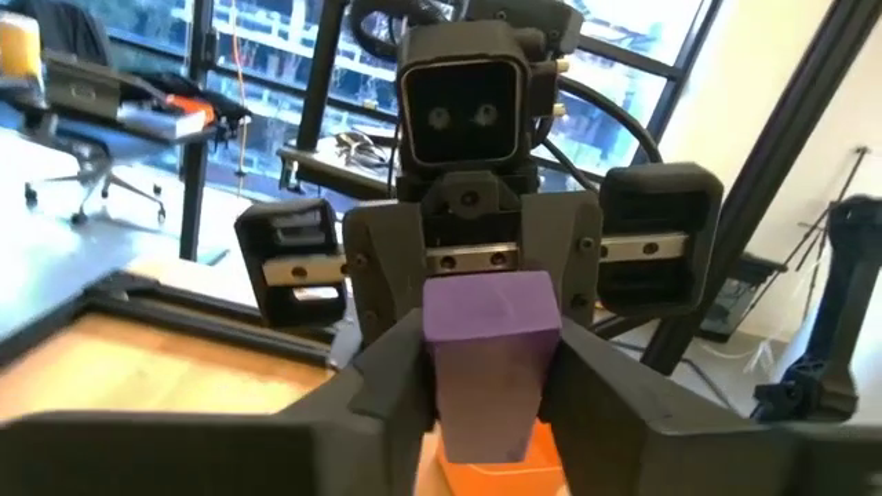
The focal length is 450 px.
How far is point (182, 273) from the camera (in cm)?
66.2
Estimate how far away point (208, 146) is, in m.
2.009
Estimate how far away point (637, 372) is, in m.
0.071
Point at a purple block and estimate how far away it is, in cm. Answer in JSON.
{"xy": [491, 312], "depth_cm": 8.7}
